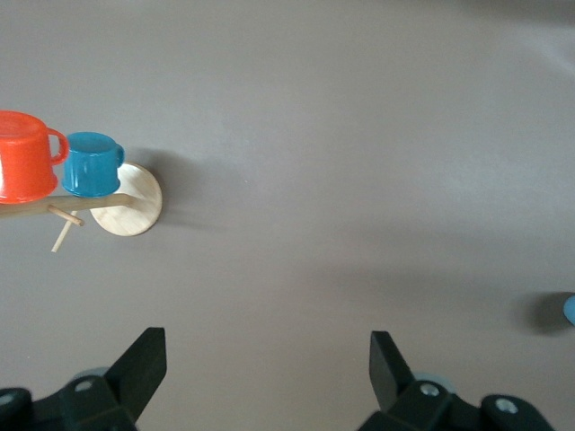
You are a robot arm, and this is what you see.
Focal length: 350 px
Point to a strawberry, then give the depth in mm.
I don't see the strawberry anywhere in the frame.
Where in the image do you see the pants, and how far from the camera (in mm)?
I can't see the pants here.
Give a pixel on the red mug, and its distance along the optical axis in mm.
(24, 168), 345 millimetres
